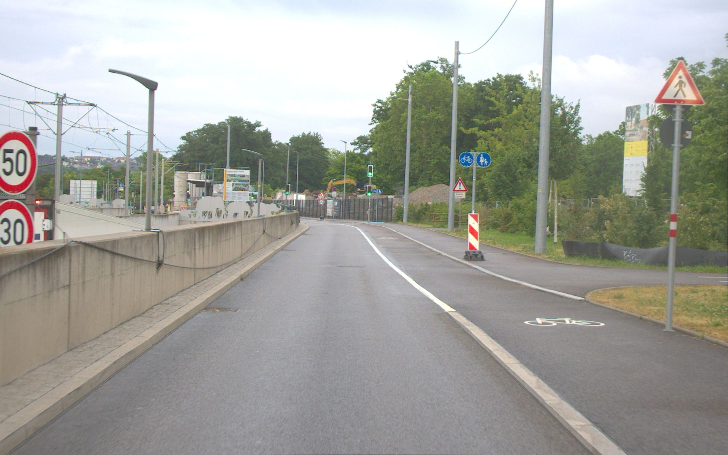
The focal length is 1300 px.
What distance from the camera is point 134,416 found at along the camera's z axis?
918 cm

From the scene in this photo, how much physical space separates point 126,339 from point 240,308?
5723 mm

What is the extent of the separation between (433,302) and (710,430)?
454 inches

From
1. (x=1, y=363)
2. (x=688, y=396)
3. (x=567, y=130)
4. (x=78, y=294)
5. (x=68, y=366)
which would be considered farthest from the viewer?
(x=567, y=130)

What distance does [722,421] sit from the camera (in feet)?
29.1

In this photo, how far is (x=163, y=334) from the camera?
13.8 m

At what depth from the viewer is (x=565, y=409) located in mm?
9590

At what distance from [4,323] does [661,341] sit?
27.2ft

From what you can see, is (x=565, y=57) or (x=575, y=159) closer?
(x=565, y=57)

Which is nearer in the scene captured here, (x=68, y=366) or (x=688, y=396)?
(x=688, y=396)

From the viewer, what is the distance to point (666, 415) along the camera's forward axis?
9.25 metres

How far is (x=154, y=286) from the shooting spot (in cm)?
1630

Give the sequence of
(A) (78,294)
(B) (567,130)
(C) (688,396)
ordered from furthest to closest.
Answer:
(B) (567,130) → (A) (78,294) → (C) (688,396)

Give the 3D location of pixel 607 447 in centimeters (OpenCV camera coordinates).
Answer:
(153, 138, 806)

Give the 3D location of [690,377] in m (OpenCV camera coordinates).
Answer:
(2.84, 1.32, 11.21)

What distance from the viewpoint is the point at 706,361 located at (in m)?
12.6

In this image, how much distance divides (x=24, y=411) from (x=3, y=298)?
961 millimetres

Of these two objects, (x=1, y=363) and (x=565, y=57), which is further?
(x=565, y=57)

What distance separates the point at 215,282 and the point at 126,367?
10.8m

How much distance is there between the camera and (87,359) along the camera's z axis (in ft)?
37.5

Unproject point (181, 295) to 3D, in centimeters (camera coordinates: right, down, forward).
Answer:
(-263, 105, 1899)

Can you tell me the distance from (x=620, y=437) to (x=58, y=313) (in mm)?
5051

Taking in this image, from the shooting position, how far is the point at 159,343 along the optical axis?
13500 millimetres
